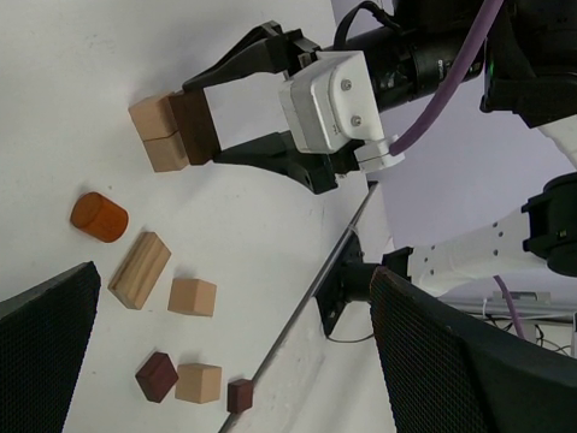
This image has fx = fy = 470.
Input: Which of these is closer to the viewer: the surface at column 124, row 334 or the surface at column 270, row 322?
Output: surface at column 124, row 334
Input: Which of these is closer to the viewer: the surface at column 39, row 59 or the surface at column 184, row 51?
Output: surface at column 39, row 59
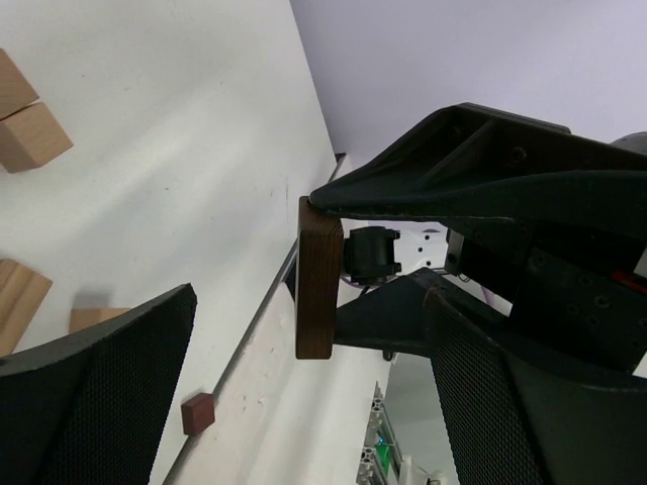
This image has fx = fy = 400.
Input: Which of these is closer to the viewer: the surface at column 416, row 353 or the surface at column 335, row 438?
Output: surface at column 416, row 353
Input: Which of these is closer to the viewer: the surface at column 358, row 458 or the surface at column 170, row 34?
Output: surface at column 170, row 34
